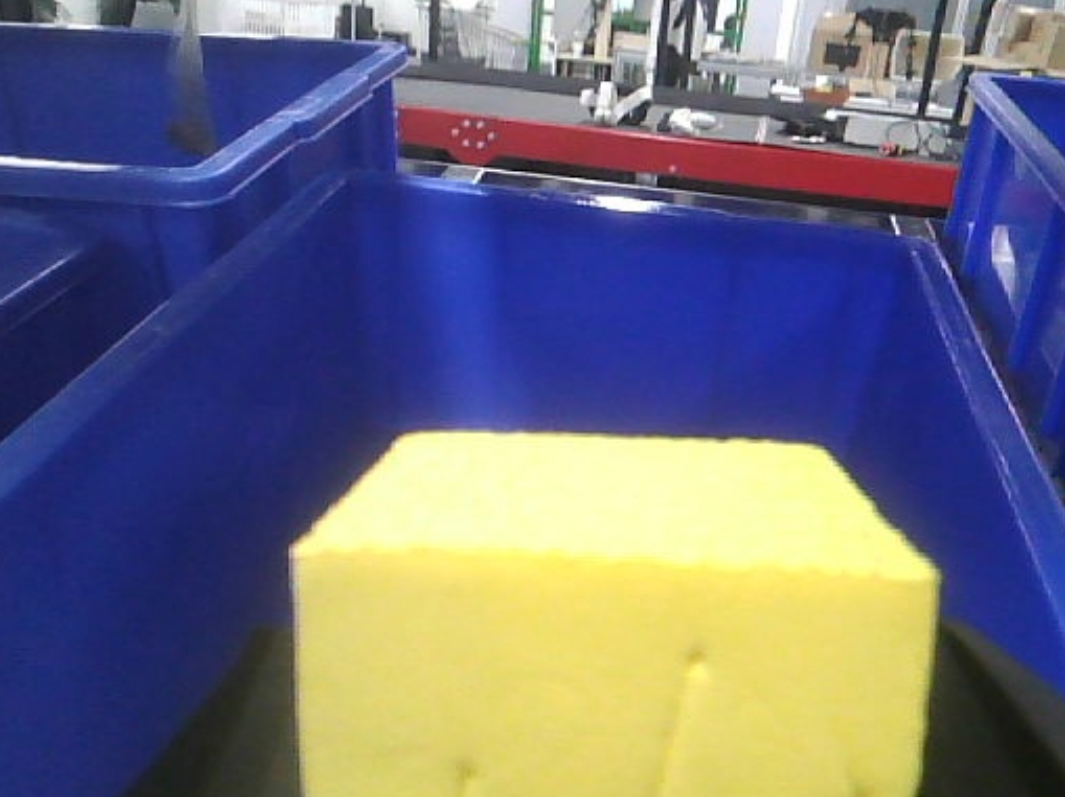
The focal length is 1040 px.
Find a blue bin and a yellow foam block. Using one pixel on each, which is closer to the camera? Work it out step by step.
Blue bin: pixel (111, 547), depth ~ 39.3 cm
Yellow foam block: pixel (614, 672), depth ~ 7.8 cm
Depths: 7.8 < 39.3
Closer to the camera: yellow foam block
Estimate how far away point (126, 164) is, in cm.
86.2
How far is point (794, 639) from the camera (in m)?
0.08
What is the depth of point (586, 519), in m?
0.08
